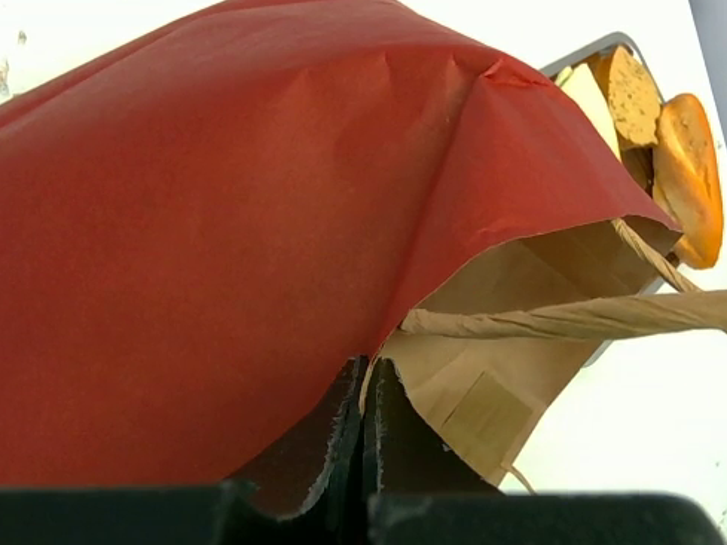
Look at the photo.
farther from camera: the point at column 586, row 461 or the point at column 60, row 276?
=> point at column 586, row 461
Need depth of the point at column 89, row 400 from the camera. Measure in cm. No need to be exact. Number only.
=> 18
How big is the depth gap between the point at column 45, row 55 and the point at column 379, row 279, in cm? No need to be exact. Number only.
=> 18
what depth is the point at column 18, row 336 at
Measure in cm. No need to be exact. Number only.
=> 19
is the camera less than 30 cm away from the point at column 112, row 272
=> yes
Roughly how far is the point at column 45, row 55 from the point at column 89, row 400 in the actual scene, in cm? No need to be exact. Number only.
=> 26
